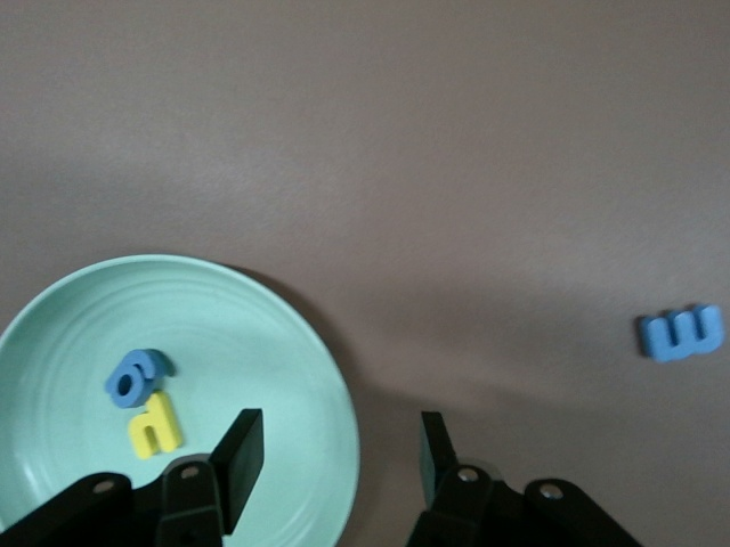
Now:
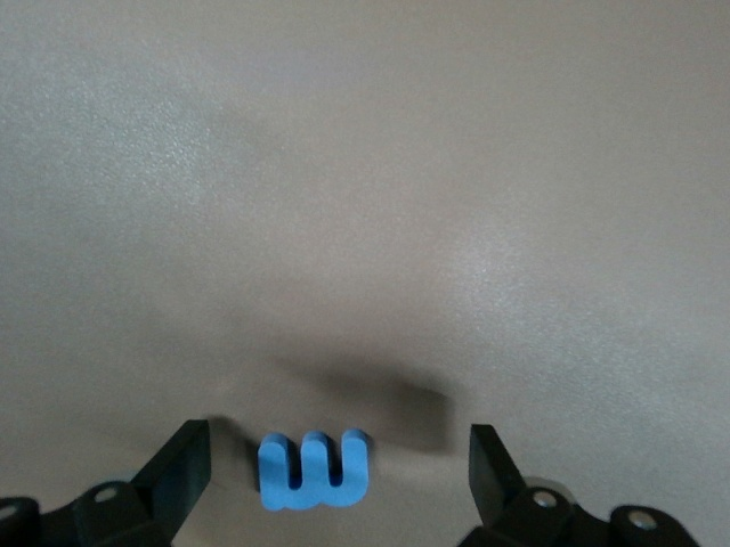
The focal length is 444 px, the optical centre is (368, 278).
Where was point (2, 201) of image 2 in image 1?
[461, 203]
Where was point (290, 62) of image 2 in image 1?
[621, 79]
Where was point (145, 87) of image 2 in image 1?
[534, 115]
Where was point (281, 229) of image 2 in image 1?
[632, 186]
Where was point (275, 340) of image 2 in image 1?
[639, 256]
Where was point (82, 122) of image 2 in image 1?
[500, 145]
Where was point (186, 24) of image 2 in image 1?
[553, 71]
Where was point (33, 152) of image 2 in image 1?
[475, 170]
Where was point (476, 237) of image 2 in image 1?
out of view
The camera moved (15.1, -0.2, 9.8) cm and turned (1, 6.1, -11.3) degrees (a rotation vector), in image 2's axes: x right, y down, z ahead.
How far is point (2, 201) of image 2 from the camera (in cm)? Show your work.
Same point in image 1: (461, 203)
Lens distortion: small
Without the rotation = (461, 203) rotated by (-1, -6.1, 11.3) degrees = (424, 227)
Disparity in x = 424 - 2 = 422 px
Pixels from centre = 424 - 368 = 56 px
Depth = (focal length * move right - pixels from centre * move ahead) / disparity = (444 * 15.1 - 56 * 9.8) / 422 = (6704.4 - 548.8) / 422 = 6155.6 / 422 = 14.6 cm
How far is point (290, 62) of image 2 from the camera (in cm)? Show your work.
Same point in image 1: (621, 79)
Lens distortion: small
Without the rotation = (621, 79) rotated by (-1, -6.1, 11.3) degrees = (591, 144)
Disparity in x = 591 - 290 = 301 px
Pixels from centre = 591 - 368 = 223 px
Depth = (focal length * move right - pixels from centre * move ahead) / disparity = (444 * 15.1 - 223 * 9.8) / 301 = (6704.4 - 2185.4) / 301 = 4519 / 301 = 15.0 cm
